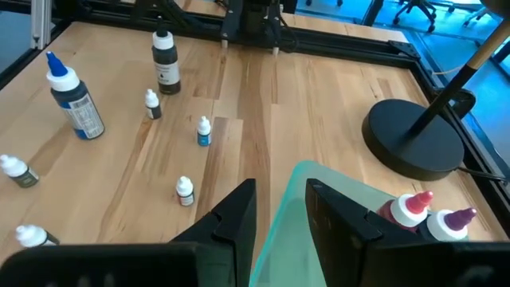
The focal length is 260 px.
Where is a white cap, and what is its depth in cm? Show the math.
Location: (14, 167)
Edges: (13, 156), (13, 176)
Size in pixels = 176 - 156 = 20 px
Physical size ~ 2.2 cm
Distance from the camera = focal length * physical size / size in pixels = 260 * 2.2 / 20 = 28.6 cm
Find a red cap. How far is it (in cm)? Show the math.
Location: (417, 202)
Edges: (408, 208), (432, 196)
Size in pixels = sqrt((432 - 408)**2 + (208 - 196)**2) = 27 px
Physical size ~ 2.2 cm
Distance from the camera = focal length * physical size / size in pixels = 260 * 2.2 / 27 = 21.2 cm
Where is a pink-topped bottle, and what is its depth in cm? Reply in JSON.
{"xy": [402, 210], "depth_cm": 22.9}
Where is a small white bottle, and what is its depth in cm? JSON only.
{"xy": [185, 186], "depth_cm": 28.2}
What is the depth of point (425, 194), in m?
0.221
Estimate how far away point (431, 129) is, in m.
0.415
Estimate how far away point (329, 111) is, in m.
0.453
